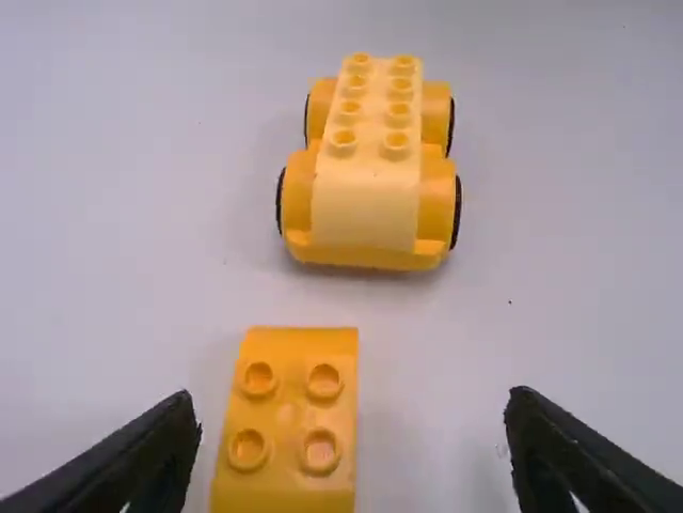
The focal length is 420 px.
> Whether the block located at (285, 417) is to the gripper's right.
no
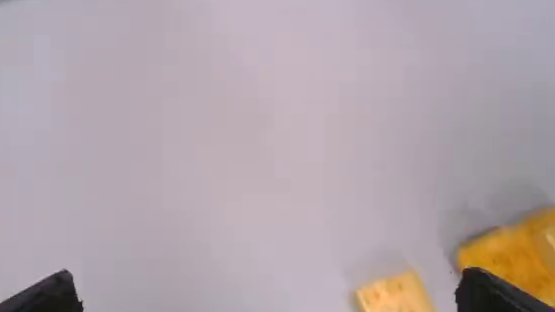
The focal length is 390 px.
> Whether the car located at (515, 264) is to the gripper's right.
yes
